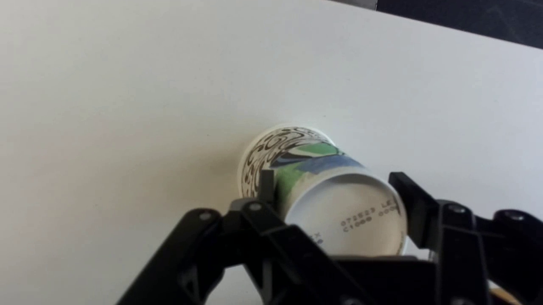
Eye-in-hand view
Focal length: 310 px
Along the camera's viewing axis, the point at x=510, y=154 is 11.8 in out.
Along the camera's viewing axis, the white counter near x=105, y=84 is 8.9 in out.
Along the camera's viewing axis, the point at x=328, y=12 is 9.8 in out.
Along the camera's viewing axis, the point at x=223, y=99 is 9.5 in out.
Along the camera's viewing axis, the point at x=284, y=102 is 9.9 in out.
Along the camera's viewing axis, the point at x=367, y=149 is 10.7 in out.
